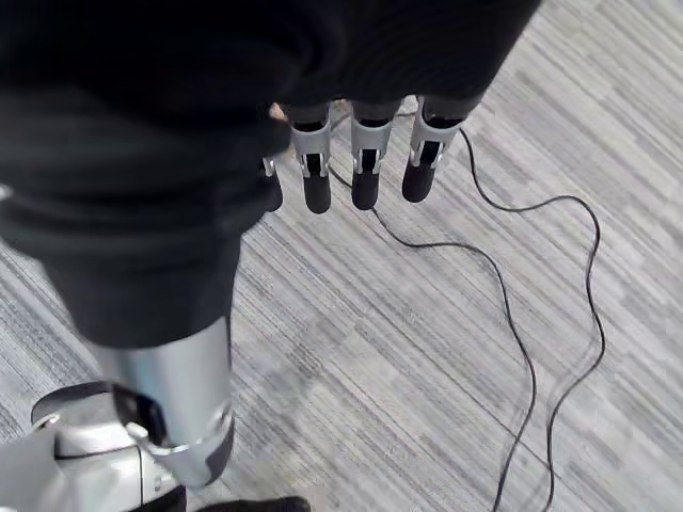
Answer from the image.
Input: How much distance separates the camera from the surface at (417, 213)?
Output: About 636 millimetres from the camera.
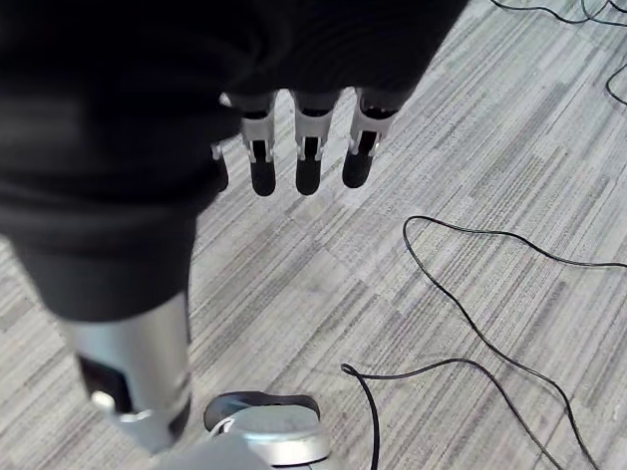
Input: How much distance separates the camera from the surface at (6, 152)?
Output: About 51 millimetres from the camera.
